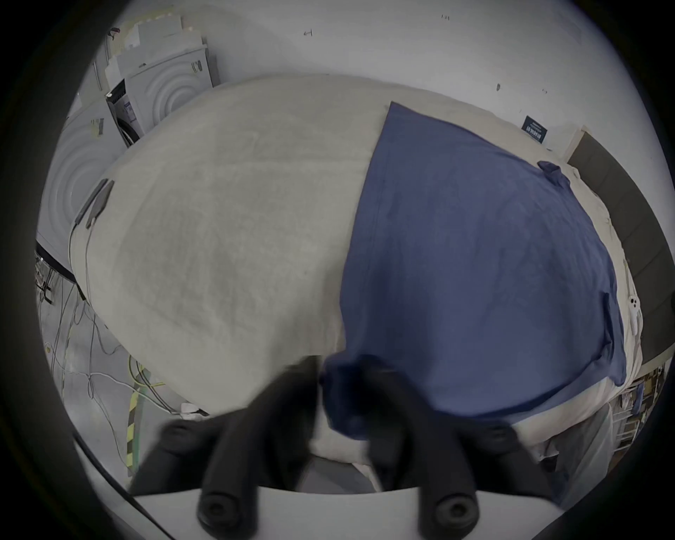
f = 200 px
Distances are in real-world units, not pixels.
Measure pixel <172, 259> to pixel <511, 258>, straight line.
13.7 inches

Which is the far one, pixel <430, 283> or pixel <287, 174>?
pixel <287, 174>

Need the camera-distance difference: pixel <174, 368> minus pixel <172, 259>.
-1.6 inches

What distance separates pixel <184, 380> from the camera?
4.1 inches

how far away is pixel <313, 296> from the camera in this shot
5.4 inches

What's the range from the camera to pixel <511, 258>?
6.4 inches

